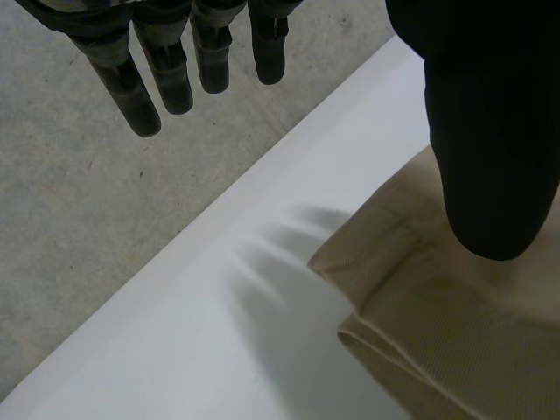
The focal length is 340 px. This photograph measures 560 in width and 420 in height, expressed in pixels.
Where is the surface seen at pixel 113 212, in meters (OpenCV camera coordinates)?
(-0.238, -0.001, 0.485)

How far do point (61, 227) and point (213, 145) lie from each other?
238 mm

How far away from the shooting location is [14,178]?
17.13 inches

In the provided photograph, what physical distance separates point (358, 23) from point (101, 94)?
0.438 metres

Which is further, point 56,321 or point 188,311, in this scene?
point 56,321

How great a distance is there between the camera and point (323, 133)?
45.7 cm

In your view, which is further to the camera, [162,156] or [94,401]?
[162,156]

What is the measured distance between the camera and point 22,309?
45.7cm

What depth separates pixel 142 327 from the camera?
0.321 meters

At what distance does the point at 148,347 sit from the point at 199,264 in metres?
0.094

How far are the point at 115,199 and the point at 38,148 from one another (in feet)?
0.368

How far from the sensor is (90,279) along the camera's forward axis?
48.5cm

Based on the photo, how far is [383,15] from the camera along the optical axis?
0.614m

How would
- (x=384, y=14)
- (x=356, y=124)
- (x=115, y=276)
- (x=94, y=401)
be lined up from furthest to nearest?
(x=384, y=14)
(x=115, y=276)
(x=356, y=124)
(x=94, y=401)

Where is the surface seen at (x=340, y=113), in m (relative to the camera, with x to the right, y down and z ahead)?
(0.083, -0.138, 0.476)

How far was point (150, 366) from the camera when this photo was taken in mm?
254

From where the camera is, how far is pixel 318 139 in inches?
17.73

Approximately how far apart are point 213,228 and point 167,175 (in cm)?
14.4

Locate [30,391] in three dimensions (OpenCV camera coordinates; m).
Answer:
(-0.296, 0.211, 0.403)

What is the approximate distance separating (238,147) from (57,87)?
0.827 ft

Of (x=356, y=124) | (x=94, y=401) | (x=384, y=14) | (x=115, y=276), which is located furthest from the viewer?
(x=384, y=14)

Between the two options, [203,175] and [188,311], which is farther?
[203,175]

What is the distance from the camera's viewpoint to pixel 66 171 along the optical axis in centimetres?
45.6
